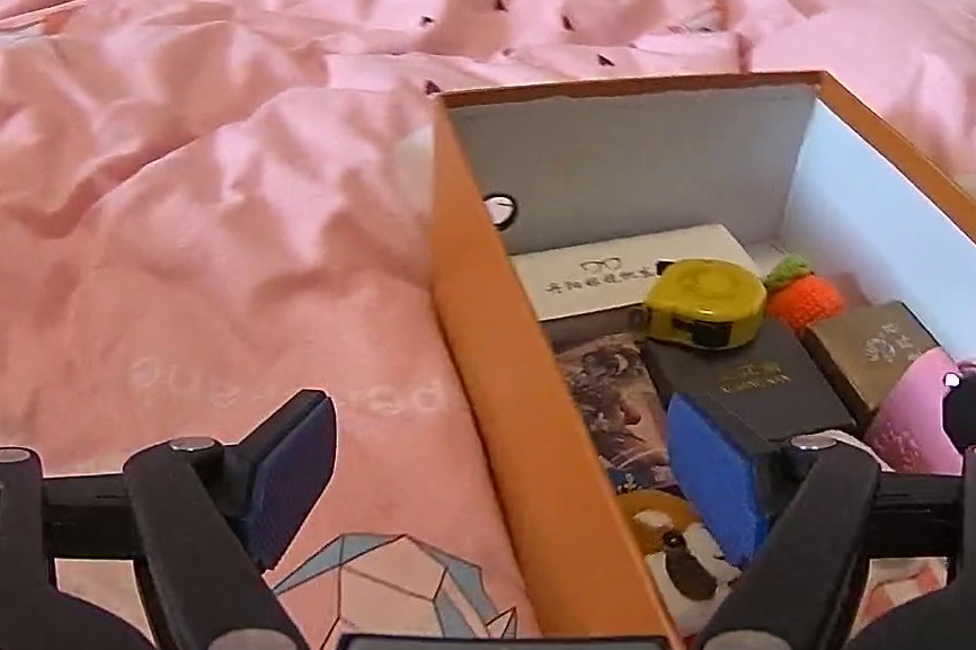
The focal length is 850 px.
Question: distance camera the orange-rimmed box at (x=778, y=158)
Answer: 45.3 cm.

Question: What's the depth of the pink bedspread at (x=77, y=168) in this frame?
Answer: 41.8 cm.

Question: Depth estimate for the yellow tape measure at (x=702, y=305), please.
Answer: 36.2 cm.

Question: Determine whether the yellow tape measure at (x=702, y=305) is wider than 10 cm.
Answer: Nope.

